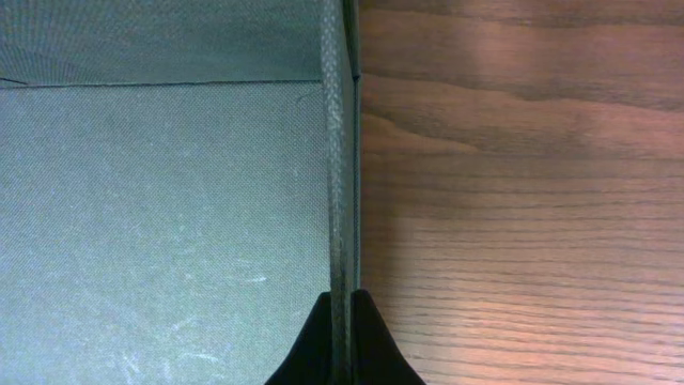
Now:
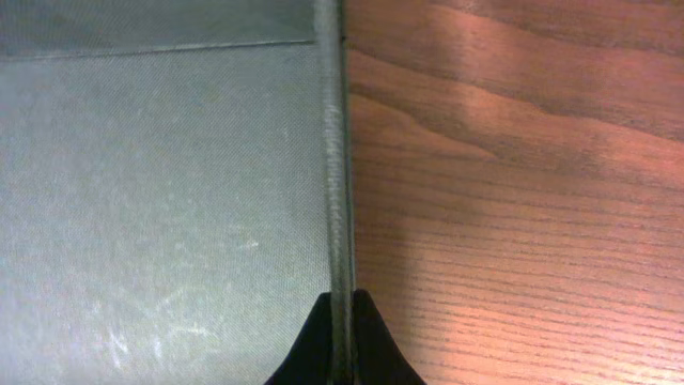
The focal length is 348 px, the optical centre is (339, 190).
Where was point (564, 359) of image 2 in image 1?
[576, 345]
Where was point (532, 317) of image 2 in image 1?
[536, 304]
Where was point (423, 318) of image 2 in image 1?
[426, 315]
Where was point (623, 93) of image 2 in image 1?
[601, 69]
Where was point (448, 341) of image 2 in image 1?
[453, 336]
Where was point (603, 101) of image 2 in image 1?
[581, 80]
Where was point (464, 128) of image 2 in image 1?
[442, 126]
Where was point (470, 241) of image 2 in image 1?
[463, 235]
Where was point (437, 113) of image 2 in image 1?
[414, 114]
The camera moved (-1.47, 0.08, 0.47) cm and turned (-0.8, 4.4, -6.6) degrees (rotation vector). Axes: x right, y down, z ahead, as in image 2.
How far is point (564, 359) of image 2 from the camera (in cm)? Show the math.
Same point in image 1: (576, 345)
Lens distortion: small
Without the rotation = (576, 345) rotated by (0.8, -4.4, 6.6) degrees = (520, 356)
Disparity in x = 520 - 564 = -44 px
Pixels from centre = 520 - 339 = 181 px
Depth = (focal length * move right - pixels from centre * move ahead) / disparity = (348 * (-1.47) - 181 * 0.47) / (-44) = (-511.56 - 85.07) / (-44) = -596.63 / (-44) = 13.6 cm
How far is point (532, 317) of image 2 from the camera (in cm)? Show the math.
Same point in image 1: (536, 304)
Lens distortion: small
Without the rotation = (536, 304) rotated by (0.8, -4.4, 6.6) degrees = (488, 314)
Disparity in x = 488 - 532 = -44 px
Pixels from centre = 488 - 339 = 149 px
Depth = (focal length * move right - pixels from centre * move ahead) / disparity = (348 * (-1.47) - 149 * 0.47) / (-44) = (-511.56 - 70.03) / (-44) = -581.59 / (-44) = 13.2 cm
